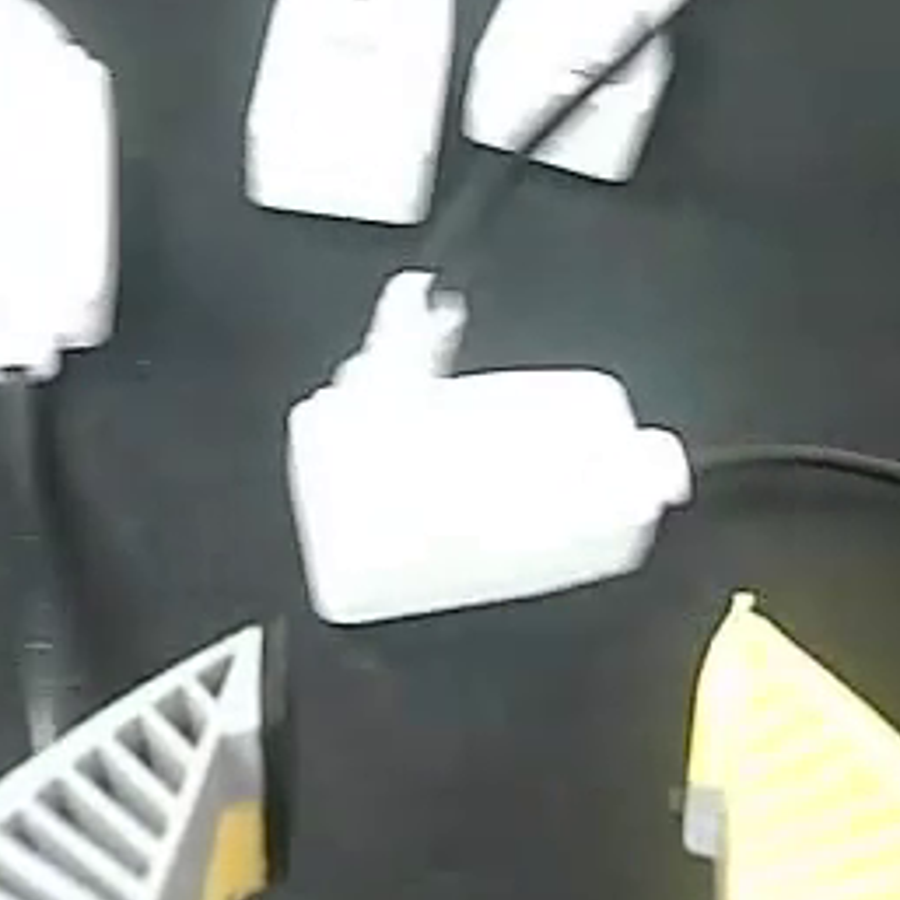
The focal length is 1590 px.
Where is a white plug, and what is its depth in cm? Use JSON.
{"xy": [351, 85], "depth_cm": 25.8}
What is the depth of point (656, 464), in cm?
23.1
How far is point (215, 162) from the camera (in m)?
0.281
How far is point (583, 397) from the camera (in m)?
0.233
